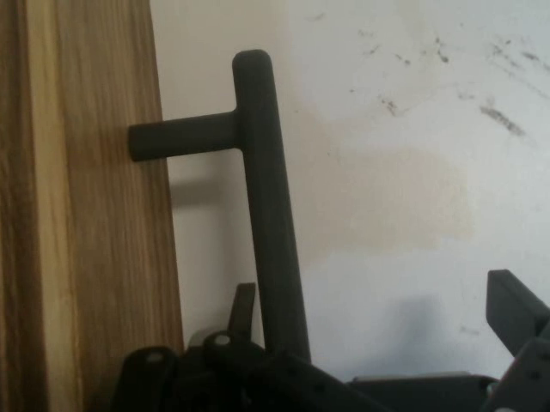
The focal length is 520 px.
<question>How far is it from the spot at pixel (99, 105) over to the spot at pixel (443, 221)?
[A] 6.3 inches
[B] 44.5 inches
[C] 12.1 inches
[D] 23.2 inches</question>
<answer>A</answer>
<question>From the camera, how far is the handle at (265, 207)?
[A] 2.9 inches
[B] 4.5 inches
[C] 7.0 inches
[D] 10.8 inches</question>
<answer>C</answer>
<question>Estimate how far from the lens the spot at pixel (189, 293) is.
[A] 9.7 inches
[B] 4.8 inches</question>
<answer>A</answer>
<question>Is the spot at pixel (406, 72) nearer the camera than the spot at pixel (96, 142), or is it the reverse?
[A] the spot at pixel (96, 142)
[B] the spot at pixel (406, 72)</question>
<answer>A</answer>
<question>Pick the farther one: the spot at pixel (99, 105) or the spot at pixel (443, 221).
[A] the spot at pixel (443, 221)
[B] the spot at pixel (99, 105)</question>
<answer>A</answer>
